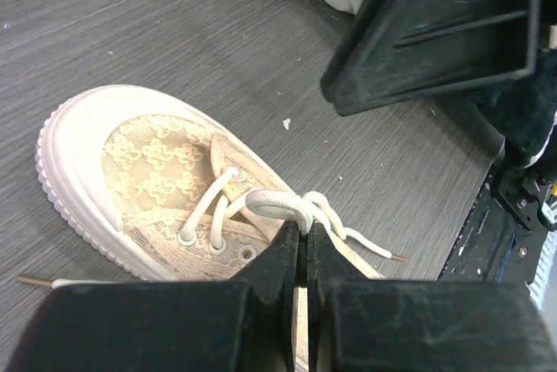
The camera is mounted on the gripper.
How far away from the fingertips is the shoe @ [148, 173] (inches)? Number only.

3.5

